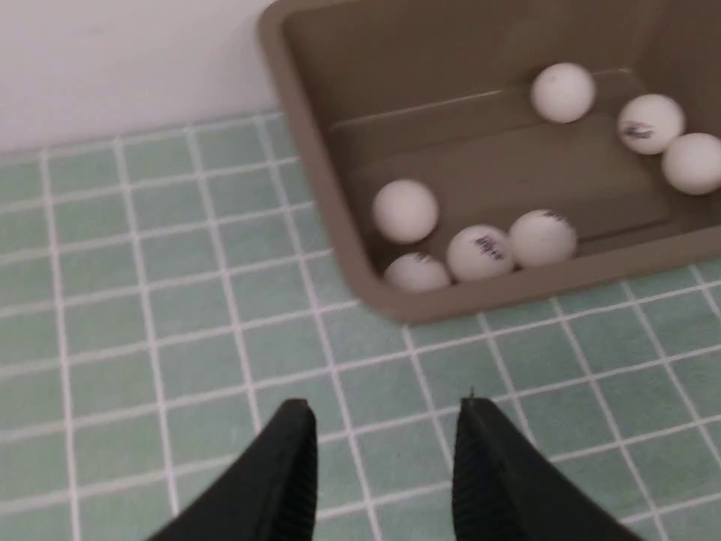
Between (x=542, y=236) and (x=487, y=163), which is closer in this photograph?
(x=542, y=236)

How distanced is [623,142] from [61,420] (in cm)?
40.2

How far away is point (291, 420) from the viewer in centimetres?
10.4

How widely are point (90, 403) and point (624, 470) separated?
0.292m

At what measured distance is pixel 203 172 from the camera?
0.458 metres

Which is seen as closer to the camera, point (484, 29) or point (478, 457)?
point (478, 457)

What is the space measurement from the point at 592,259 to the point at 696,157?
16.3cm

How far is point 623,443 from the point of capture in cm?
37.2

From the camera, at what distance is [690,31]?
1.456ft

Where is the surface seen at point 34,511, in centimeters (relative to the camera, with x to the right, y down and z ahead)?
(-16.3, 12.0, 34.2)

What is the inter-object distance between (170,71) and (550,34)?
256 mm

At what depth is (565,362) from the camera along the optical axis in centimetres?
39.5

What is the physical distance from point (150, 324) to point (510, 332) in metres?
0.212

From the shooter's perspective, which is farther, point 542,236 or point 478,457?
point 542,236

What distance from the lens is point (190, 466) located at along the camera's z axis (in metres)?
0.357

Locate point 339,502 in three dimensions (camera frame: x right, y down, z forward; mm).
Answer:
(-11, 120, 350)

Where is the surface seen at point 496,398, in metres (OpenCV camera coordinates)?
(0.077, 0.073, 0.383)

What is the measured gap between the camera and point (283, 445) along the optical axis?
96 millimetres

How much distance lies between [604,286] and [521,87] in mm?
168

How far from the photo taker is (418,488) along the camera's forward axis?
35.6 cm

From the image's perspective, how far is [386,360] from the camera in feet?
1.286

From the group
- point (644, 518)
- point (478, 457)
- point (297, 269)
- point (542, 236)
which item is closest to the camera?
point (478, 457)

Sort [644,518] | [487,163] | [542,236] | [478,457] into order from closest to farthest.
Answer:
[478,457] < [644,518] < [542,236] < [487,163]
